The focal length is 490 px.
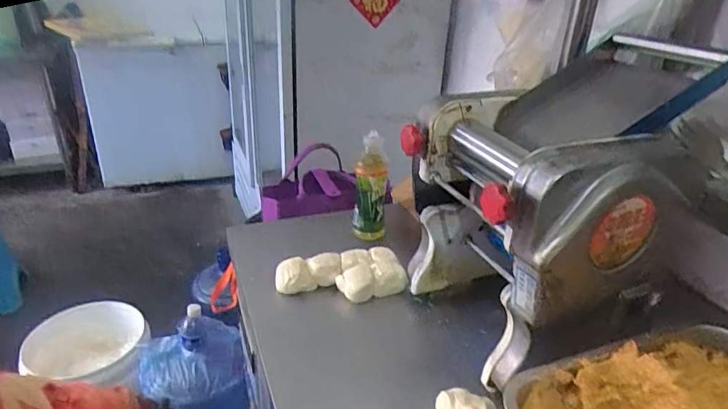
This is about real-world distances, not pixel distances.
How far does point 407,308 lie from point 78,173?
7.566 ft

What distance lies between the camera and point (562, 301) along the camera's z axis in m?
0.58

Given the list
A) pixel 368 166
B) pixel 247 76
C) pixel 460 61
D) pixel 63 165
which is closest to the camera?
pixel 368 166

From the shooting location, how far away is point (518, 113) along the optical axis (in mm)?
746

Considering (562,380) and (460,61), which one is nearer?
(562,380)

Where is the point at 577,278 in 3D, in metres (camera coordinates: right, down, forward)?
(0.246, 0.086, 0.570)

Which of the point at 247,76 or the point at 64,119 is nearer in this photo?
the point at 247,76

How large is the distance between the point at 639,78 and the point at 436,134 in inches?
14.34

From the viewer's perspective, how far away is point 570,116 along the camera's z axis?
76.7cm

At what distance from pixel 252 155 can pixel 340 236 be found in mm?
1559

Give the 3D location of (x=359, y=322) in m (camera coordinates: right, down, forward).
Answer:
(-0.009, 0.210, 0.879)

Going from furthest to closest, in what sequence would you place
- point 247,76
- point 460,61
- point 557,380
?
1. point 247,76
2. point 460,61
3. point 557,380

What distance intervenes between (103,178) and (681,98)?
8.855 ft

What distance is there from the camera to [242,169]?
98.04 inches

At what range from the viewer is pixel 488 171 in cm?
73.1

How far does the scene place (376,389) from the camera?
83.3cm

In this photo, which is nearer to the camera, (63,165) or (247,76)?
(247,76)

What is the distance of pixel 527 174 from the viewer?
0.55 m

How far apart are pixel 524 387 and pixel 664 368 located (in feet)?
0.49

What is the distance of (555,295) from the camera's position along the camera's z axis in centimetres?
57.2

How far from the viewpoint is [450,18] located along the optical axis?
66.67 inches

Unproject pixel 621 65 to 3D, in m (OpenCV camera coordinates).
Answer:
(0.416, -0.225, 0.802)

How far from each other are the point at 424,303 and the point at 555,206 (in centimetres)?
40.3
